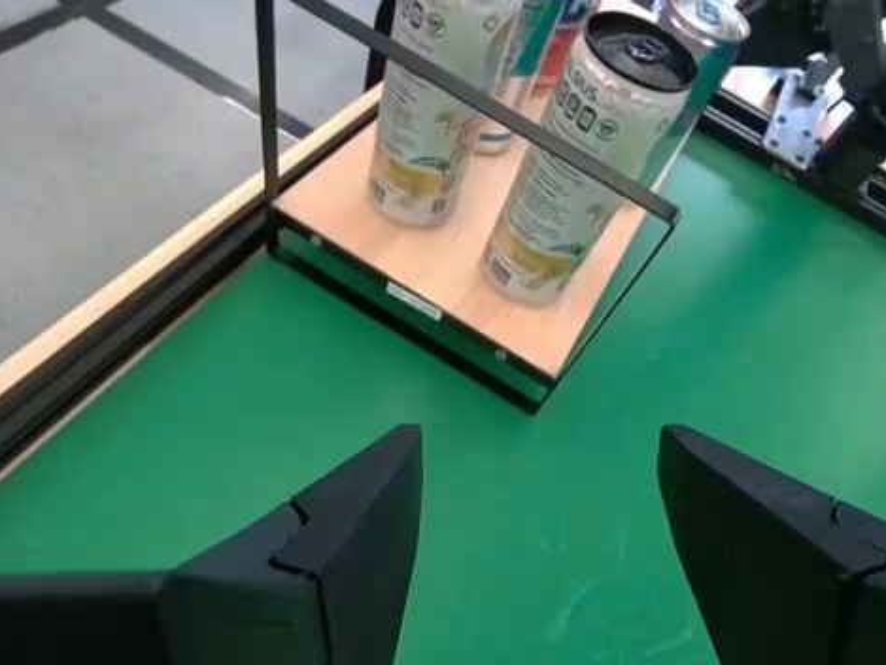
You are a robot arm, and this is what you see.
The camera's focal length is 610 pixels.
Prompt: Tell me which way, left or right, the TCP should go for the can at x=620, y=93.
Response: right

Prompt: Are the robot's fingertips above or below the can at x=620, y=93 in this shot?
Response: below

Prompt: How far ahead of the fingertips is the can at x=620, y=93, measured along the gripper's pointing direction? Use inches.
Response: 7.3

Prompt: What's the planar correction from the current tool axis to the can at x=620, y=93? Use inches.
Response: right 1.8 / up 2.7

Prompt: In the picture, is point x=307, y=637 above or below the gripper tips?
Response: below

